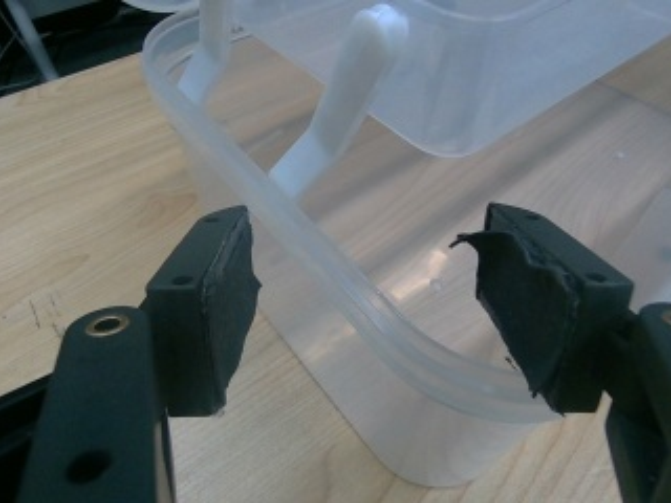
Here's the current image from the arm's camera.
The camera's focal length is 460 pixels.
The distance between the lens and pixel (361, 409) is 16.5 centimeters.
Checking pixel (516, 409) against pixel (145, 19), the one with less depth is pixel (516, 409).
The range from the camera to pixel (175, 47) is 19.3 centimeters.
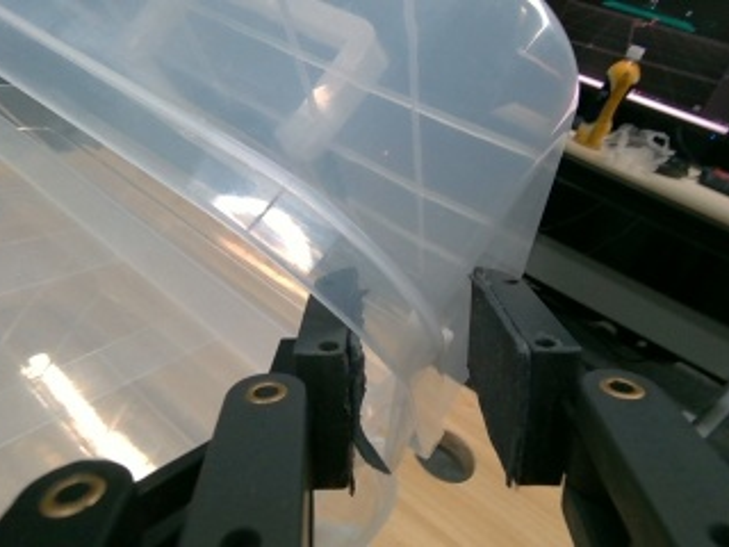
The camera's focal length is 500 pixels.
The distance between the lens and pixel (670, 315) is 145.9 centimeters.
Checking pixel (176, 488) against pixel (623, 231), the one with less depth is pixel (176, 488).
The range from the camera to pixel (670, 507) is 5.0 centimeters.
